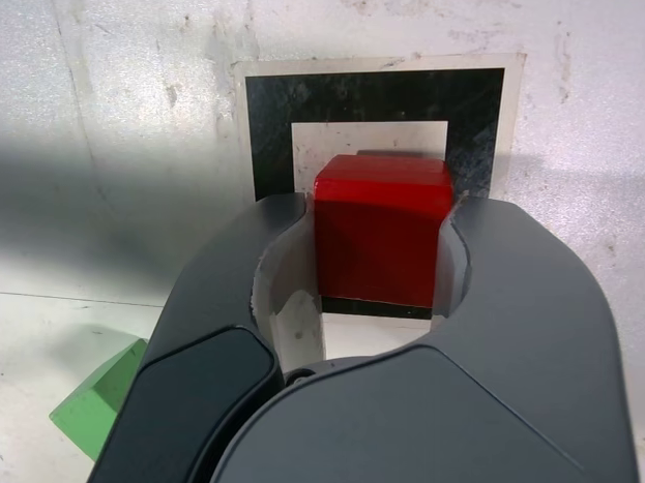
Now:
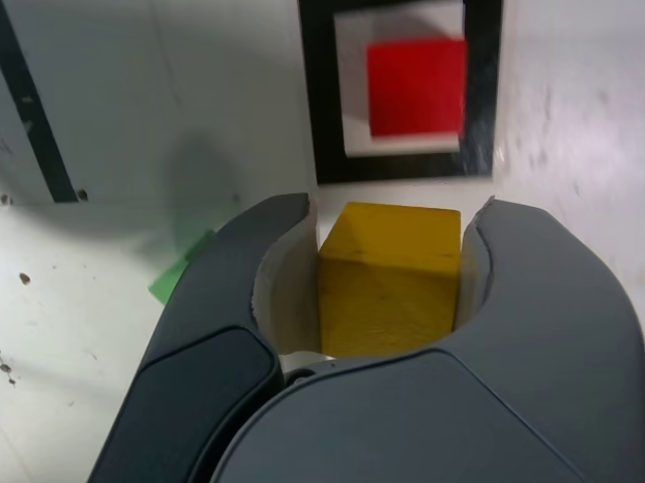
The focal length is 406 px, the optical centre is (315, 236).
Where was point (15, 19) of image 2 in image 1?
out of view
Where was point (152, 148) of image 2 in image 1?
[73, 243]
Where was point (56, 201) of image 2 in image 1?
out of view
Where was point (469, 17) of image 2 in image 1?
[452, 139]
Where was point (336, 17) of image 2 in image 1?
[295, 127]
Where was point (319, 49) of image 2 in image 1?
[273, 158]
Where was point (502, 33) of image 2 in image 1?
[492, 166]
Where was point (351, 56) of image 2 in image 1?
[311, 170]
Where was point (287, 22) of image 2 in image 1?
[236, 124]
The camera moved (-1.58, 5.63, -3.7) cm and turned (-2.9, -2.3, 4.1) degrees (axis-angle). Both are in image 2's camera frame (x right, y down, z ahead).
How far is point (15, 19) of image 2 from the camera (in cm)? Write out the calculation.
In image 1: out of view, so can't triangulate
Estimated depth ~ 23.2 cm
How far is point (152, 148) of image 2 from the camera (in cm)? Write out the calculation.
In image 1: (73, 243)
Lens distortion: small
Without the rotation = (73, 243) rotated by (2.9, 2.3, -4.1) degrees = (95, 239)
Parallax in y = 239 - 148 = 91 px
Pixels from centre = 239 - 236 = 3 px
Depth = (focal length * move down - pixels from centre * move ahead) / parallax = (406 * 5.63 - 3 * (-3.7)) / 91 = (2285.78 - (-11.1)) / 91 = 2296.88 / 91 = 25.2 cm
